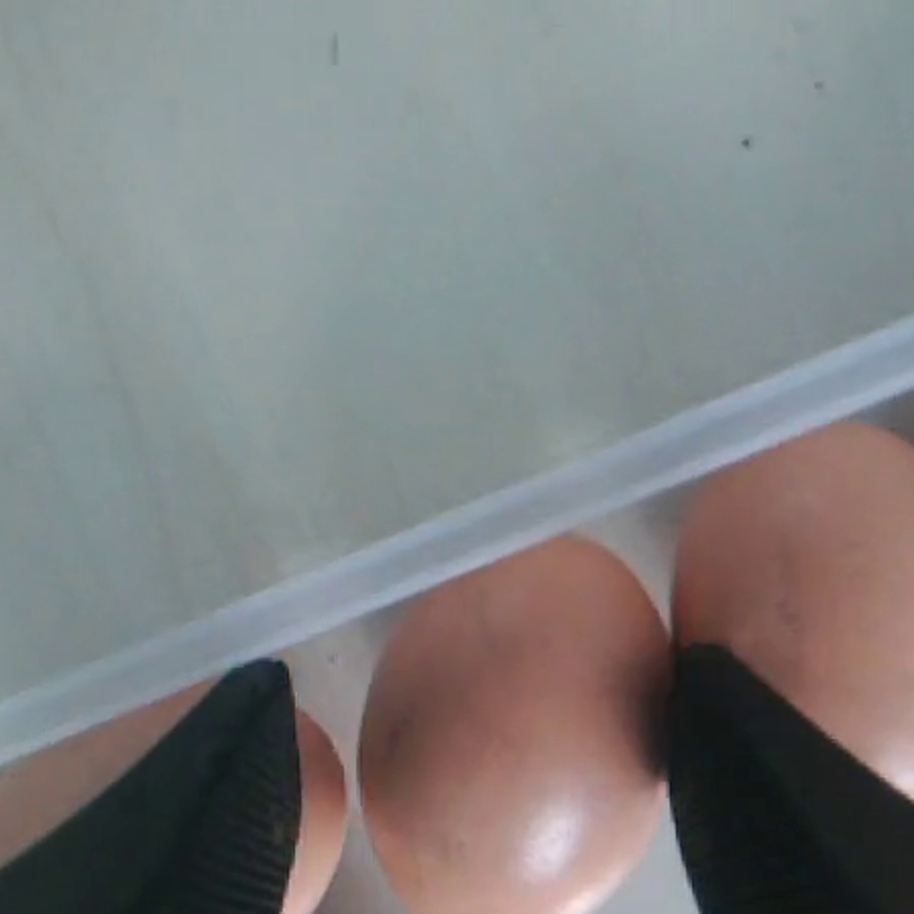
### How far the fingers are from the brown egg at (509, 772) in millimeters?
6 mm

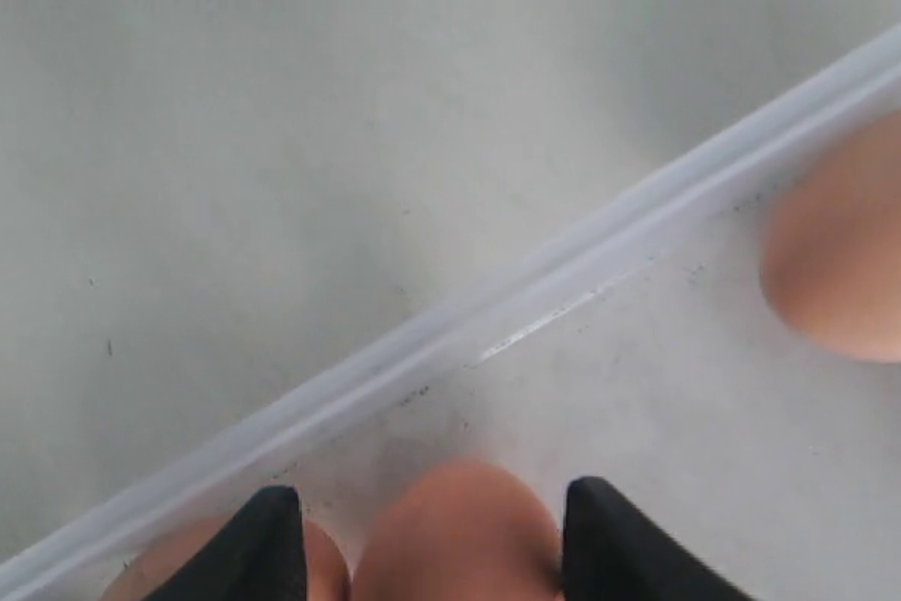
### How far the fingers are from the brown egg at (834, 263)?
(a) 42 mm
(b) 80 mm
b

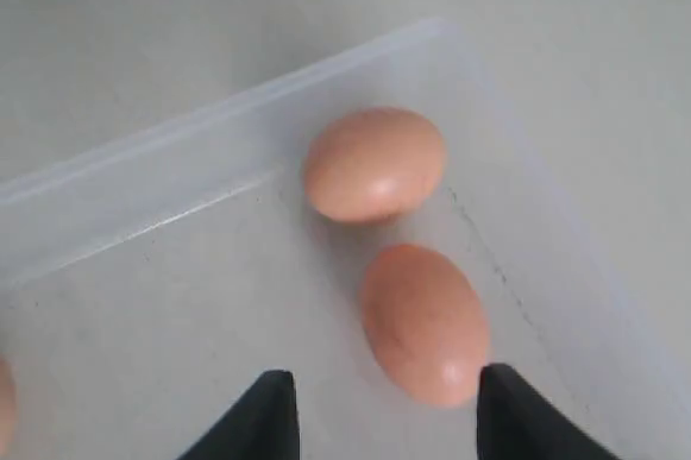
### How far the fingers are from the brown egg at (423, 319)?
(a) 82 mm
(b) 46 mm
a

